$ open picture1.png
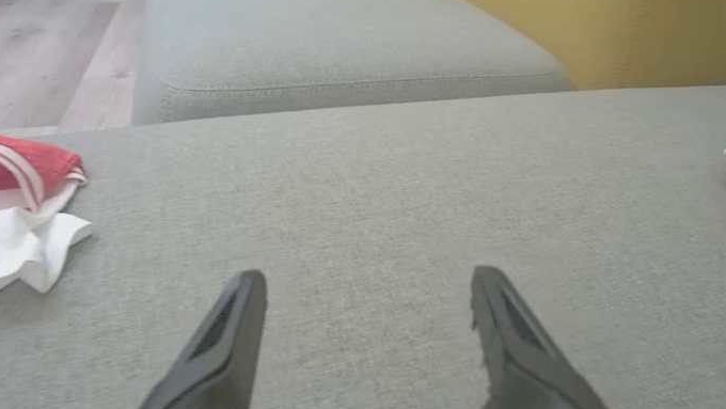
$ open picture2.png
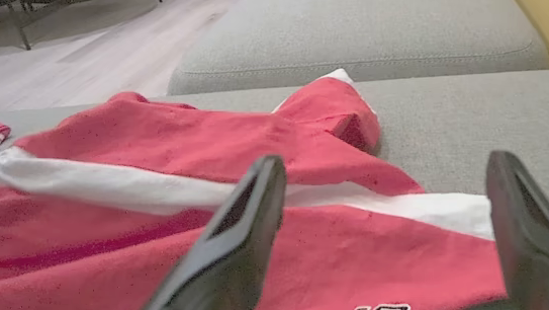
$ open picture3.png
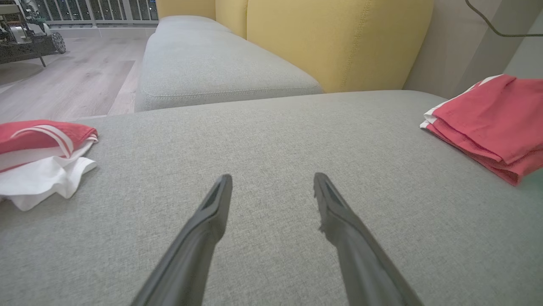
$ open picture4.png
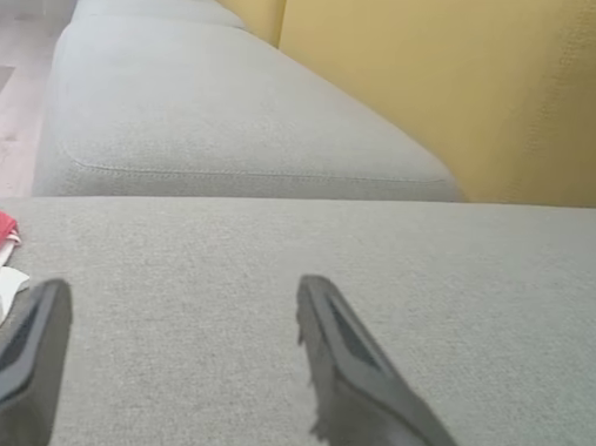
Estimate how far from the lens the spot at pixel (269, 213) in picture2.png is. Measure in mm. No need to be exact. The distance between the camera and the spot at pixel (269, 213) in picture2.png comes out to 99 mm.
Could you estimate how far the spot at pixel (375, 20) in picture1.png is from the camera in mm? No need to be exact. The spot at pixel (375, 20) in picture1.png has a depth from the camera of 720 mm.
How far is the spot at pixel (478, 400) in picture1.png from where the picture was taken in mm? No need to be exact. Along the camera's viewing axis, the spot at pixel (478, 400) in picture1.png is 196 mm out.
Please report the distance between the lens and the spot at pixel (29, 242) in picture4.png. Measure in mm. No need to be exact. The spot at pixel (29, 242) in picture4.png sits 385 mm from the camera.
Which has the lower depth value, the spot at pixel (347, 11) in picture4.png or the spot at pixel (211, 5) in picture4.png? Of the spot at pixel (347, 11) in picture4.png and the spot at pixel (211, 5) in picture4.png, the one in front from the camera's view is the spot at pixel (347, 11) in picture4.png.
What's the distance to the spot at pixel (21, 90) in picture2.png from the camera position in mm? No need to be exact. Looking through the camera, the spot at pixel (21, 90) in picture2.png is about 1876 mm away.
